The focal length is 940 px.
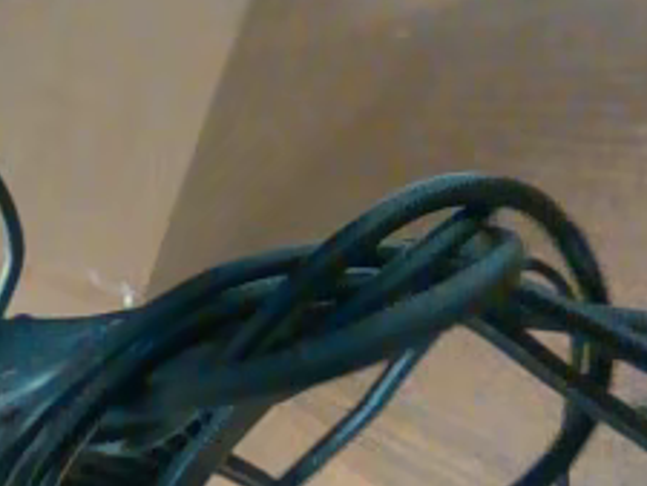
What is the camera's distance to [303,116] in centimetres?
74.6

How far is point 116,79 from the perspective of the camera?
0.919 metres

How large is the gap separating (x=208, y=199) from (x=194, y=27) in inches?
7.47

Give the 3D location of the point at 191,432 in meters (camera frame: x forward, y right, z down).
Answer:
(0.170, -0.024, 0.035)

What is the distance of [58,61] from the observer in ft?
2.936

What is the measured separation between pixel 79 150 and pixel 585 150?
58.0 centimetres

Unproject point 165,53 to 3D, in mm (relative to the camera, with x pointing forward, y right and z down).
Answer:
(936, -159, -191)

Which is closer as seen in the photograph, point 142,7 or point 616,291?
point 616,291

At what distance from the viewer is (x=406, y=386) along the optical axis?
19.97 inches

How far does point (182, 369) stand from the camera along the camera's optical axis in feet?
0.491

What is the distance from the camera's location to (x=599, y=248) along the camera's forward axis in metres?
0.426

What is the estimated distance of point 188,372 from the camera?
5.87 inches

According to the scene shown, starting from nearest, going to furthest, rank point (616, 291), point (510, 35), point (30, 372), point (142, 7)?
point (30, 372)
point (616, 291)
point (510, 35)
point (142, 7)

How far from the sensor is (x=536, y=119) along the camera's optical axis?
49.4 centimetres

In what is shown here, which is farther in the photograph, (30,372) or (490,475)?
(490,475)

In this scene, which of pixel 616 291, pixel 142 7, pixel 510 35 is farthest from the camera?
pixel 142 7

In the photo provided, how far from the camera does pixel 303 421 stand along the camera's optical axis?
587mm

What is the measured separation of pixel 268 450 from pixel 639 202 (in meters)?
0.298

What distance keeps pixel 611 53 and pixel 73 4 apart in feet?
1.925

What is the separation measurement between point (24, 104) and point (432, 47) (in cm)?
45.0

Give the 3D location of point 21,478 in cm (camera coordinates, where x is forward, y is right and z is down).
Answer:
(14.5, -4.9, 3.9)

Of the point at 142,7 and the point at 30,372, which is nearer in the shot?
the point at 30,372

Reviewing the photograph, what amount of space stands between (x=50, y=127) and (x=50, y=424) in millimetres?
795
